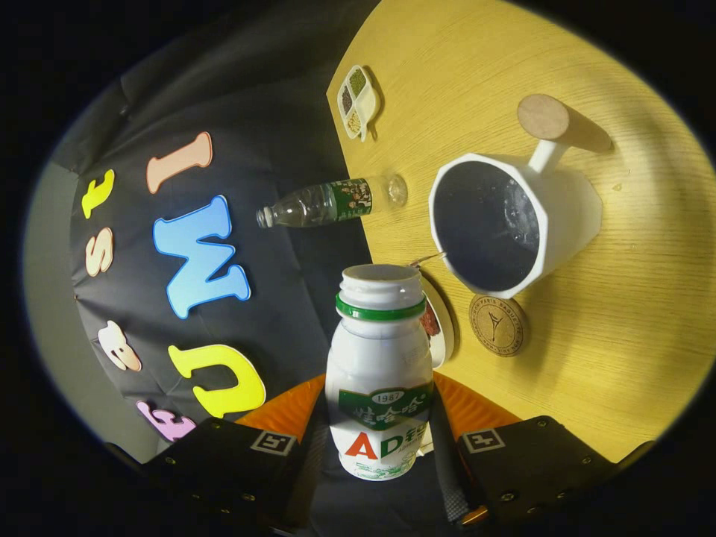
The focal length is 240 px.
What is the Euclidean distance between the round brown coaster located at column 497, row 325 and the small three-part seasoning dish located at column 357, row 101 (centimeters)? They're about 47.2 cm apart.
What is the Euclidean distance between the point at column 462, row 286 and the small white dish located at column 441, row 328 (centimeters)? They're about 8.0 cm apart.
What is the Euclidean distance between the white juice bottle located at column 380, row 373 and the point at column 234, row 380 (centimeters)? They're about 76.8 cm apart.
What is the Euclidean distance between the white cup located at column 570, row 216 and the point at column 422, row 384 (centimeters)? They're about 12.3 cm apart.
